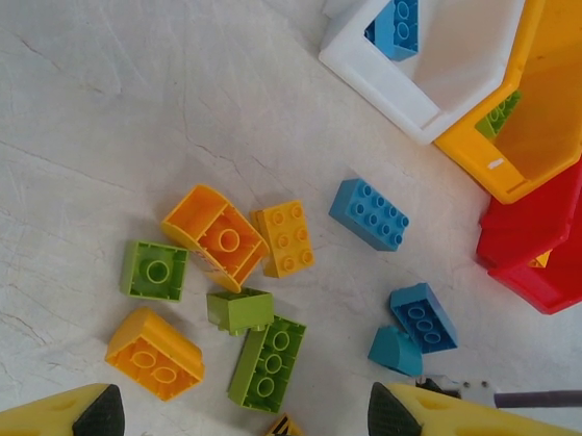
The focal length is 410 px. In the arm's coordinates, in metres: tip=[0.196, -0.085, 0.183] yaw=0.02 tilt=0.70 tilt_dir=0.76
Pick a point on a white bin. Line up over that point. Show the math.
White bin: at (416, 103)
Spot straight below the gripper: (92, 312)
Gap right in the image ≈ 0.225 m
Gap up in the image ≈ 0.145 m
Image right, in the arm's axes = (cos(yaw), sin(yaw)) = (cos(0.02), sin(0.02)) = (1.000, 0.020)
Image up, in the arm's axes = (-sin(yaw), cos(yaw)) = (-0.020, 1.000)
Move = gap right * image right + gap up * image up = 0.225 * (1.000, 0.020) + 0.145 * (-0.020, 1.000) = (0.222, 0.149) m
New position = tip + move = (0.196, -0.085) + (0.222, 0.149) = (0.418, 0.064) m
Length of the move = sqrt(0.222^2 + 0.149^2) = 0.267 m
Lined up before the move (within 0.02 m)? 0.267 >= 0.02, so no
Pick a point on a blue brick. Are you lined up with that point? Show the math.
Blue brick: at (360, 208)
Spot straight below the gripper: (92, 312)
Gap right in the image ≈ 0.189 m
Gap up in the image ≈ 0.065 m
Image right, in the arm's axes = (cos(yaw), sin(yaw)) = (cos(0.02), sin(0.02)) = (1.000, 0.020)
Image up, in the arm's axes = (-sin(yaw), cos(yaw)) = (-0.020, 1.000)
Move = gap right * image right + gap up * image up = 0.189 * (1.000, 0.020) + 0.065 * (-0.020, 1.000) = (0.188, 0.069) m
New position = tip + move = (0.196, -0.085) + (0.188, 0.069) = (0.384, -0.016) m
Length of the move = sqrt(0.188^2 + 0.069^2) = 0.200 m
Lined up (within 0.02 m)? 0.200 >= 0.02, so no
